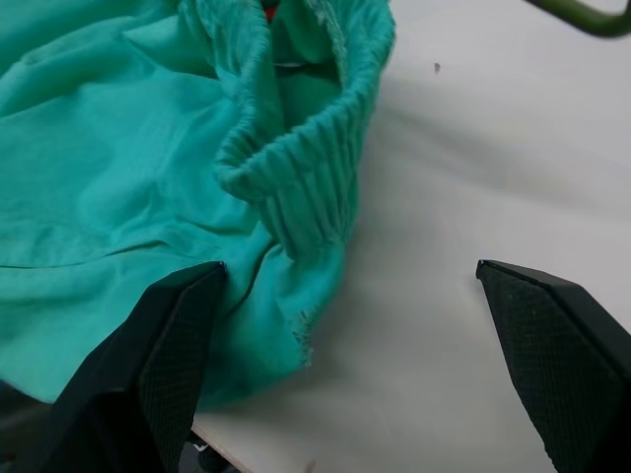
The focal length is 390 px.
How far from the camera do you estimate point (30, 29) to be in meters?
0.153

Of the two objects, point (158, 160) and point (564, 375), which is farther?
point (158, 160)

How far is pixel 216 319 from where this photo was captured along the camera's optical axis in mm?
93

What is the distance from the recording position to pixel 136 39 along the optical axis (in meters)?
0.142

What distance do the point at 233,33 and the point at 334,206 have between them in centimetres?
6.1

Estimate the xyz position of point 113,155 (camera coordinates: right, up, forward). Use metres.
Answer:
(-0.065, 0.027, 0.128)

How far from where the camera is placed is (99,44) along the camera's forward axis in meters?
0.142

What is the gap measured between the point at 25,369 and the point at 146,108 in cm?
8.8

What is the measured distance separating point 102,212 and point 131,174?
1.4cm

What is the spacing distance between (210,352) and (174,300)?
0.085ft

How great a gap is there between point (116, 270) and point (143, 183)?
2.8cm

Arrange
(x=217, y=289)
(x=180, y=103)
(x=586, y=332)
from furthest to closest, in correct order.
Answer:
(x=180, y=103) > (x=217, y=289) > (x=586, y=332)

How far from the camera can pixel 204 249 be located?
0.108 metres

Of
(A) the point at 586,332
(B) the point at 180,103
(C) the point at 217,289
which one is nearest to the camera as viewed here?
(A) the point at 586,332

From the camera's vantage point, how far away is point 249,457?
0.318 feet

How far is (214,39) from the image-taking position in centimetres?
11.8

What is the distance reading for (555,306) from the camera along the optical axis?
71mm

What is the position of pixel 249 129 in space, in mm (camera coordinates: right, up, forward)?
(-12, 21, 75)

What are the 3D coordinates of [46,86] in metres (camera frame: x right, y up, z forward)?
(-0.095, 0.054, 0.137)

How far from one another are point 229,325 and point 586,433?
7.2 cm

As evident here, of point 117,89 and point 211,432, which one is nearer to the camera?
point 211,432

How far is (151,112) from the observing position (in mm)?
134
